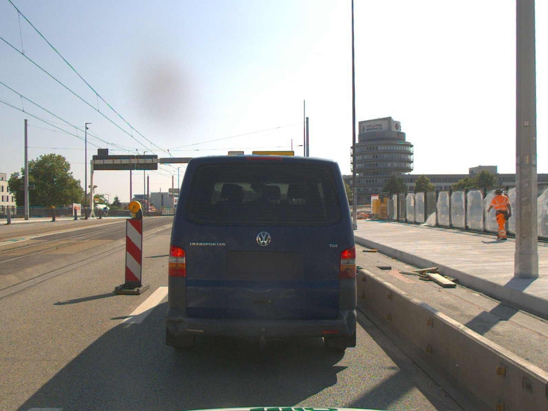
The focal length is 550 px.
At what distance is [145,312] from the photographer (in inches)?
305

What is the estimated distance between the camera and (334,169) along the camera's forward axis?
17.0 feet

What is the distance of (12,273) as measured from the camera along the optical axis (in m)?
10.1

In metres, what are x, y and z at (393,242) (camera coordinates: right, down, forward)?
(4.11, 1.22, 19.18)

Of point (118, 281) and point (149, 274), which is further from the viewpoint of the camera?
point (149, 274)

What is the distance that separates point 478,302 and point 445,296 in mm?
553

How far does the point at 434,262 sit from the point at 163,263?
21.9ft

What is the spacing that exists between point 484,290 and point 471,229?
15.0m

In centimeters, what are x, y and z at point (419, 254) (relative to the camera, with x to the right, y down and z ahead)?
(391, 126, 1494)

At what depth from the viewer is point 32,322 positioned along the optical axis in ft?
22.7

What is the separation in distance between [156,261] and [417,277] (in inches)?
256

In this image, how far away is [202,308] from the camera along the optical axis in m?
4.96

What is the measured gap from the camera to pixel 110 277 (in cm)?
1089

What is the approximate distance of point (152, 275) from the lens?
37.8 ft

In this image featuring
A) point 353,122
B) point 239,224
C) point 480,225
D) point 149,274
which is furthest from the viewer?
point 353,122

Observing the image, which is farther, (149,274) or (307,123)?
(307,123)

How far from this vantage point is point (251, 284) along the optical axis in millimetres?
4958

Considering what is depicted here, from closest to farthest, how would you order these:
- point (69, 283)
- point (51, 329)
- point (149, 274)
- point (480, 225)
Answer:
point (51, 329) < point (69, 283) < point (149, 274) < point (480, 225)

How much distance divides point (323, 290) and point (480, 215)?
2067cm

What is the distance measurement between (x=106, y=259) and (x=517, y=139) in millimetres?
10108

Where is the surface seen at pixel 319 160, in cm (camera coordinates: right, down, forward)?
(43, -41, 525)

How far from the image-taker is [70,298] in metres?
8.70

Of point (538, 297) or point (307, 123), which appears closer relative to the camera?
point (538, 297)
